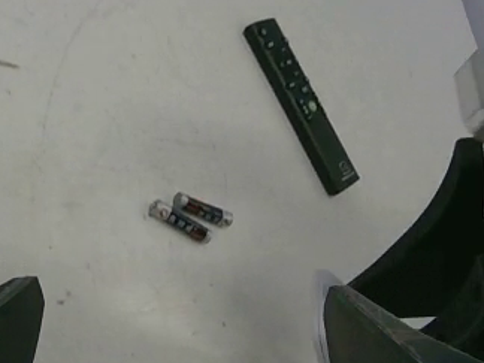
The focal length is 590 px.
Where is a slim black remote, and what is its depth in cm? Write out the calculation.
Location: (301, 105)
Endpoints: (257, 21), (345, 189)
Apparent span = sqrt((345 - 257)^2 + (189 - 21)^2) = 190 px
True span ≈ 14.9 cm
Distance = focal length * true span / apparent span = 590 * 14.9 / 190 = 46.3 cm
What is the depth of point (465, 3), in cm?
87.3
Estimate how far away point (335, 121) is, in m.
0.512
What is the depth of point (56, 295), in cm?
29.3
